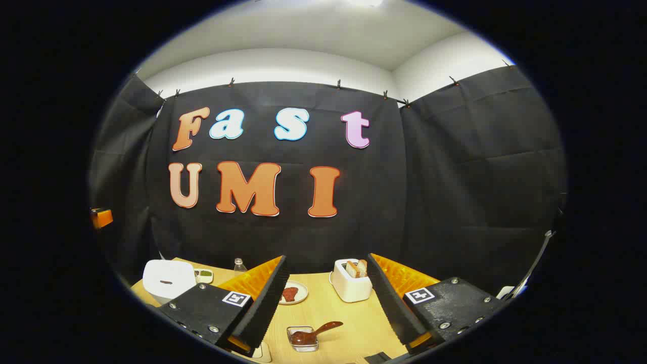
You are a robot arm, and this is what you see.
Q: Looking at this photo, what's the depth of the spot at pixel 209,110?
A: Roughly 725 mm from the viewpoint.
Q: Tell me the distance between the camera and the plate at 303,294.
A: Roughly 533 mm from the viewpoint.
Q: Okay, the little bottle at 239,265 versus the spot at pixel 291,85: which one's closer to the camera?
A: The little bottle at 239,265 sits closer.
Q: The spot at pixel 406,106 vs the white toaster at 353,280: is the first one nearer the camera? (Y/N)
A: N
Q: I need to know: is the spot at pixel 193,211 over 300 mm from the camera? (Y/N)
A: Y
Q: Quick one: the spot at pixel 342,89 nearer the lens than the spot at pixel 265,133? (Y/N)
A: N
